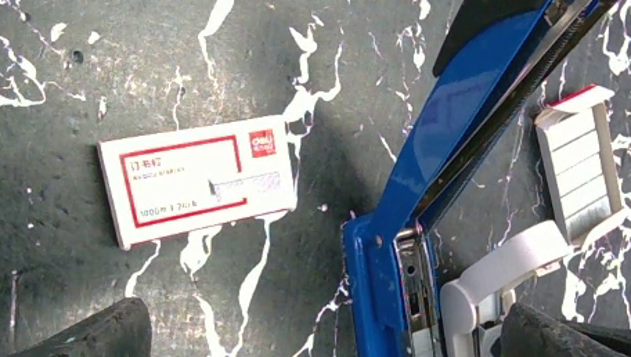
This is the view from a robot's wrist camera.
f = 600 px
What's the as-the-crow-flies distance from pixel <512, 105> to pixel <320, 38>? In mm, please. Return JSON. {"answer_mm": 100}
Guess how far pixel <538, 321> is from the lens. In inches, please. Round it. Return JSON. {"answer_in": 5}
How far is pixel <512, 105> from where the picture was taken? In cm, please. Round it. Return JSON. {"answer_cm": 18}
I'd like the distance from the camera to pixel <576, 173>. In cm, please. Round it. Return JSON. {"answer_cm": 32}
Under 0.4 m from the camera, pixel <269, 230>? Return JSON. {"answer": true}
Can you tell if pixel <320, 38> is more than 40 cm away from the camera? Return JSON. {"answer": false}
